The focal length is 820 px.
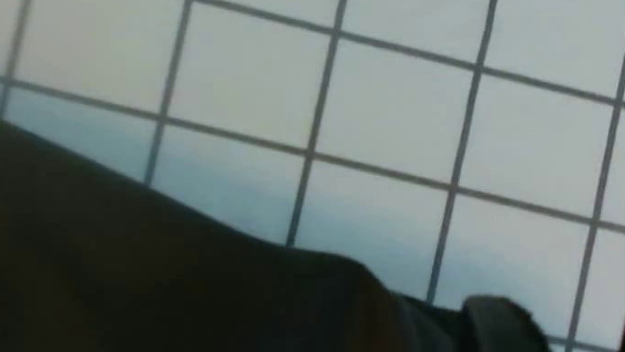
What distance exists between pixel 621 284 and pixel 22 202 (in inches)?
7.08

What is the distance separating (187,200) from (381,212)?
0.190ft

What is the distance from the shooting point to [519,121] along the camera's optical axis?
25.4cm

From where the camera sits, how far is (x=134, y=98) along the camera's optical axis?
0.237 meters

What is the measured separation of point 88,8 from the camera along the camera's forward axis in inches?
9.24

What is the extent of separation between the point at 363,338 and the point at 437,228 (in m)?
0.040

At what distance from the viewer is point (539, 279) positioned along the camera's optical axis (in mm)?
256

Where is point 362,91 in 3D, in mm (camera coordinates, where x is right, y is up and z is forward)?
(15, 25, 247)

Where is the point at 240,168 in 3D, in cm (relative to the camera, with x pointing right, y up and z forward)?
(-2.1, 0.2, 24.2)

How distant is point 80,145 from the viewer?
23.5 centimetres

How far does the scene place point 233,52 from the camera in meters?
0.241

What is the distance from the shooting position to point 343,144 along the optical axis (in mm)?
247

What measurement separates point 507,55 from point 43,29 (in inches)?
5.45

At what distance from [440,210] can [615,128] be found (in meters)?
0.061

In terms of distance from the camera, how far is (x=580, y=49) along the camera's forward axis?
0.852ft

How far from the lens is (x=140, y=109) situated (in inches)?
9.35

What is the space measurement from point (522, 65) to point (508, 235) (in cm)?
5.2

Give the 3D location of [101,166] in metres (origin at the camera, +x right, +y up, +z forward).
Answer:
(-0.060, 0.003, 0.231)
